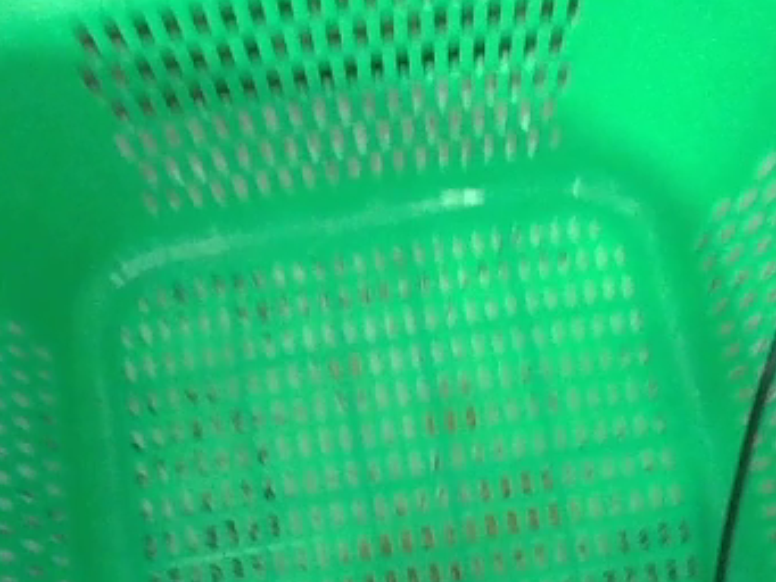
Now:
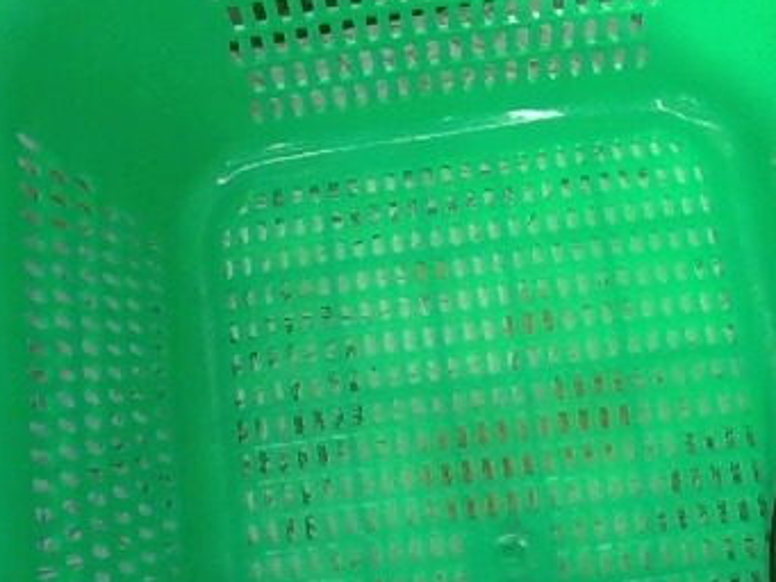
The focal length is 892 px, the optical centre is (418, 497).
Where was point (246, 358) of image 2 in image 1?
[152, 466]
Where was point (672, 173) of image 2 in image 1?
[591, 257]
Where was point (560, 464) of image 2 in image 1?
[490, 570]
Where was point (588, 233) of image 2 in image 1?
[508, 322]
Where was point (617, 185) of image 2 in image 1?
[536, 270]
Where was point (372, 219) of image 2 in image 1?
[281, 313]
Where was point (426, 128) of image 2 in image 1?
[334, 215]
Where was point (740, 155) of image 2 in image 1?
[661, 237]
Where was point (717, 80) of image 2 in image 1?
[634, 162]
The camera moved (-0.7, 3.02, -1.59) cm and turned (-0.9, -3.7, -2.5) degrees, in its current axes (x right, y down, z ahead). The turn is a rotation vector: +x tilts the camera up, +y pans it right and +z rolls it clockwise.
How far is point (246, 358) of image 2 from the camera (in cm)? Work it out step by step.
Same point in image 1: (152, 466)
Lens distortion: small
With the camera's turn undone = (152, 466) rotated by (0.9, 3.7, 2.5) degrees = (215, 442)
Shift in y = 442 - 358 = 84 px
Pixels from centre = 442 - 497 = -55 px
Depth = (focal length · move down - pixels from centre · move ahead) / shift = (892 · 3.02 - (-55) · (-1.59)) / 84 = (2693.84 - 87.45) / 84 = 2606.39 / 84 = 31.0 cm
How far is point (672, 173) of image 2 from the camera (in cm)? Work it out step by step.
Same point in image 1: (591, 257)
Lens distortion: small
With the camera's turn undone = (591, 257) rotated by (0.9, 3.7, 2.5) degrees = (663, 247)
Shift in y = 247 - 173 = 74 px
Pixels from centre = 247 - 497 = -250 px
Depth = (focal length · move down - pixels from centre · move ahead) / shift = (892 · 3.02 - (-250) · (-1.59)) / 74 = (2693.84 - 397.5) / 74 = 2296.34 / 74 = 31.0 cm
